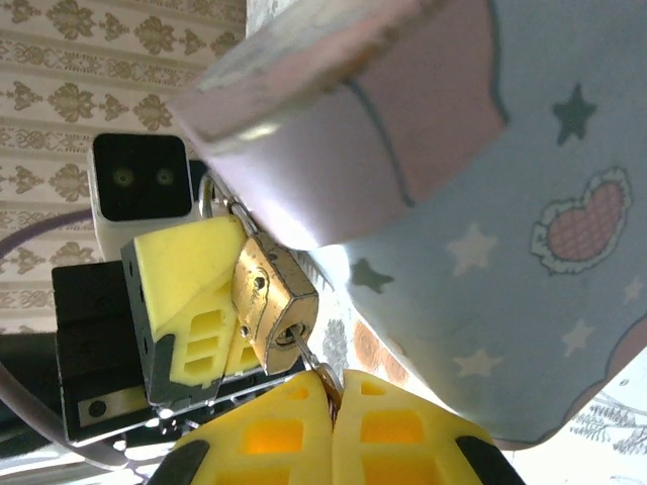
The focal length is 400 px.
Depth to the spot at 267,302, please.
~10.0 centimeters
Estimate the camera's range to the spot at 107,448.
~17.8 centimeters
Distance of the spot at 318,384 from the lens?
~8.2 centimeters
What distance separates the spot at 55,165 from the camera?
~69.3 centimeters
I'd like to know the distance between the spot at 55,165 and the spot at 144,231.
~65.8 centimeters
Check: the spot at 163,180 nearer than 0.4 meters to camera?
yes
